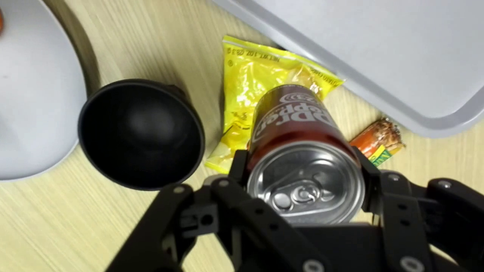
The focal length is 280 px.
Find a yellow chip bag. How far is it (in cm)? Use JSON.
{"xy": [245, 83], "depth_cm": 28.1}
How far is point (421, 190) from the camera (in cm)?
12.2
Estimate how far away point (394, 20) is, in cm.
28.3
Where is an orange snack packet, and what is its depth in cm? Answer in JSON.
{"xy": [372, 141], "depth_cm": 32.8}
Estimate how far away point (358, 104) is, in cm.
32.8
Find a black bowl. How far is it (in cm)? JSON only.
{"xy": [141, 132], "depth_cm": 32.0}
